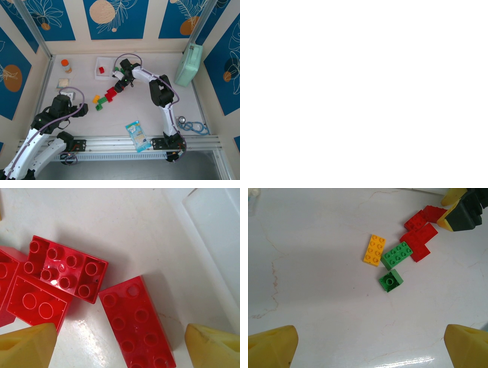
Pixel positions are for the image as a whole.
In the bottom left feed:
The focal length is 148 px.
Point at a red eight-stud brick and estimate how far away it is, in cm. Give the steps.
Pixel: (137, 323)
Edges: (115, 338), (159, 320)
Span in the image = √((159 - 115)² + (338 - 320)²) = 48 px
Real span ≈ 3.2 cm
Distance = focal length × real span / span in the image = 148 × 3.2 / 48 = 9.9 cm
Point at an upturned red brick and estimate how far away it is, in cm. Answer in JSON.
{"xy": [66, 268], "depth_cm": 10.8}
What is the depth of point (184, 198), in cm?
10.3
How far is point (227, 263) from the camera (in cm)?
10.0
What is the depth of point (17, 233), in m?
0.138
